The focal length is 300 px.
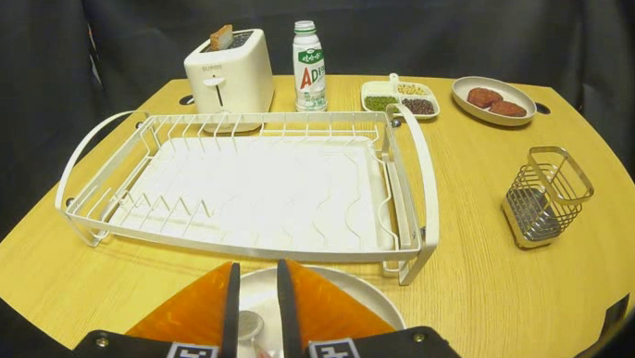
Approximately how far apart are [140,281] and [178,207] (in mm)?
131

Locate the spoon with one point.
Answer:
[250,327]

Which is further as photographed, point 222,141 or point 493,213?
point 222,141

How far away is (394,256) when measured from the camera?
0.774 ft

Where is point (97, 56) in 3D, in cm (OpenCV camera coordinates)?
(-72.6, -46.6, 74.2)

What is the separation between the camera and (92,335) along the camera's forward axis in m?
0.060

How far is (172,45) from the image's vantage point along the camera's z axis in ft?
2.492

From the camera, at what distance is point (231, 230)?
33.2 cm

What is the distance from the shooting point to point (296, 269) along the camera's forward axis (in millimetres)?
138

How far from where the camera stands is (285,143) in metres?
0.470

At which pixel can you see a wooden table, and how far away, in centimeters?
[102,264], 27.4 centimeters

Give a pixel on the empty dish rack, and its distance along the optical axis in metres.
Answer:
[250,190], 0.386 metres

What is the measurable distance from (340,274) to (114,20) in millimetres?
1013

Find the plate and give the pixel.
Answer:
[361,297]

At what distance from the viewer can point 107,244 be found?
0.989 feet

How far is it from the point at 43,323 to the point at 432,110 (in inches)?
27.16

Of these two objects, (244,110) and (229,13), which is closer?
(244,110)

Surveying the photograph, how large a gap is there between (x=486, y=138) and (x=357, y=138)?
0.755ft

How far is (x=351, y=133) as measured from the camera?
48.4cm

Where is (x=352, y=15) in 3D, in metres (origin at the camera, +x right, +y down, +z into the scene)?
(0.120, -0.514, 0.733)

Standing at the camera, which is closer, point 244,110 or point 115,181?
point 115,181
